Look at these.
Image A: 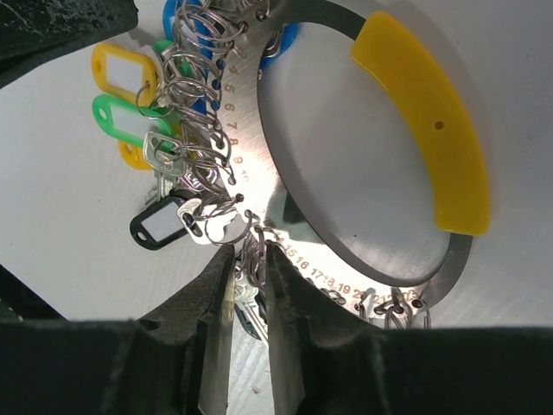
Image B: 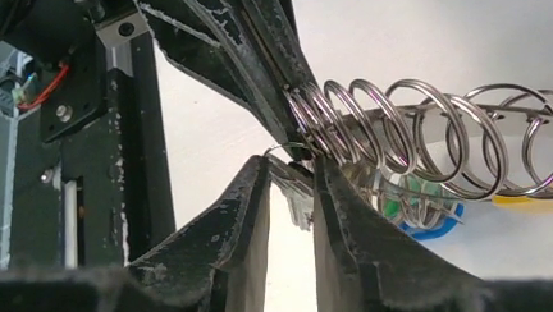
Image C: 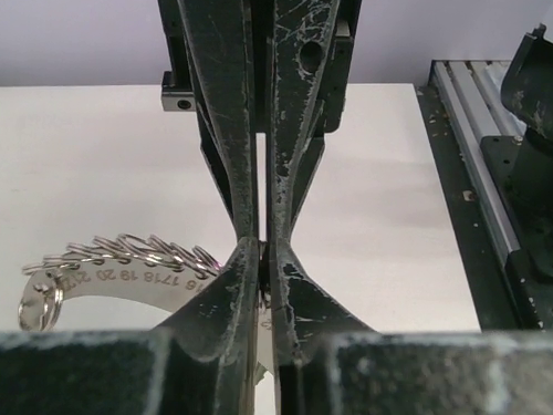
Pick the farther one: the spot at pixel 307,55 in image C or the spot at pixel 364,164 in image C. The spot at pixel 364,164 in image C, it's more distant.
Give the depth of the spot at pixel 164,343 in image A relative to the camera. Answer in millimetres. It's about 40 mm away.
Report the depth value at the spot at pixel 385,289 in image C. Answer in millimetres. 378 mm from the camera.
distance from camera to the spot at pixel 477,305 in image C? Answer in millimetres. 373 mm or so.
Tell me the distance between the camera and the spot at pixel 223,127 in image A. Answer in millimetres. Roughly 155 mm.
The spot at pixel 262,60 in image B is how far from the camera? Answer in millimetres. That's 148 mm.
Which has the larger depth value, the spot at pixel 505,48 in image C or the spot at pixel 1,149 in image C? The spot at pixel 505,48 in image C, by depth.
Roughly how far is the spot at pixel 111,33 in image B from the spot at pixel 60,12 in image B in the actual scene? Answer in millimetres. That's roughly 297 mm.
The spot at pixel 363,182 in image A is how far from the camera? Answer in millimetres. I'd estimate 146 mm.
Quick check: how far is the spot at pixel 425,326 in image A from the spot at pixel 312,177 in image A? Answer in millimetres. Roughly 76 mm.
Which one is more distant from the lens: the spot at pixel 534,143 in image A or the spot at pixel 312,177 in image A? The spot at pixel 312,177 in image A is further.
